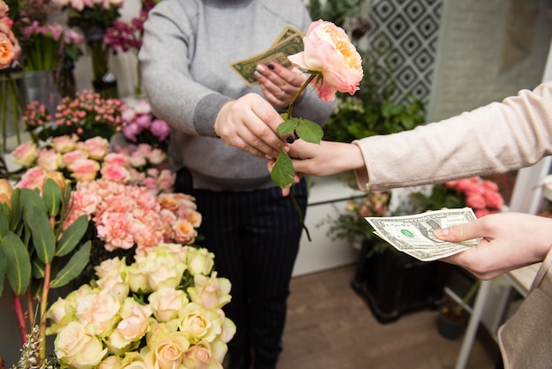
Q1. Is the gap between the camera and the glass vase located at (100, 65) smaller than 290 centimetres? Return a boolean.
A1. true

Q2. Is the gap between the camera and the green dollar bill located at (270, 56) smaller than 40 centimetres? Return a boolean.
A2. false

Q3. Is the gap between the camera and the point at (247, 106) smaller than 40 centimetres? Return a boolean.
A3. false

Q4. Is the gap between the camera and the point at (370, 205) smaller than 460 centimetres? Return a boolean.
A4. true

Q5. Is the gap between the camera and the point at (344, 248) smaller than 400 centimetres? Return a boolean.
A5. true

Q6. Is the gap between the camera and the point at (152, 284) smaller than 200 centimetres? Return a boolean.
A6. true

